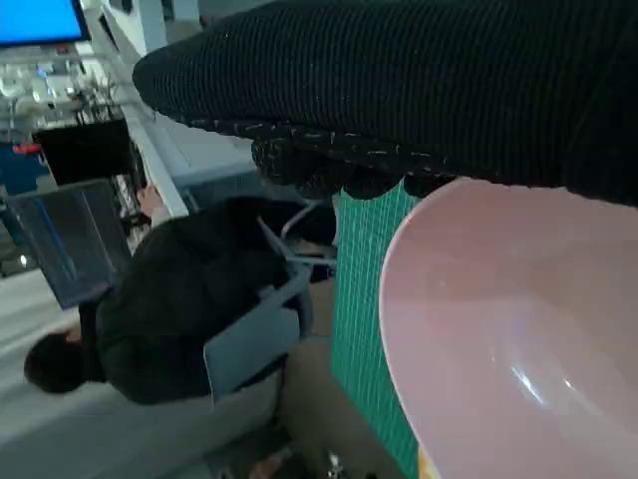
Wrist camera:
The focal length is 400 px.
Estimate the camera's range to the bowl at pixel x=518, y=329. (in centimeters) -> 16.7 centimeters
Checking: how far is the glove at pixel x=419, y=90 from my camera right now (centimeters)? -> 5.8 centimeters
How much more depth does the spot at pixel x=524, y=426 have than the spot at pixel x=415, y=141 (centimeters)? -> 10.4 centimeters
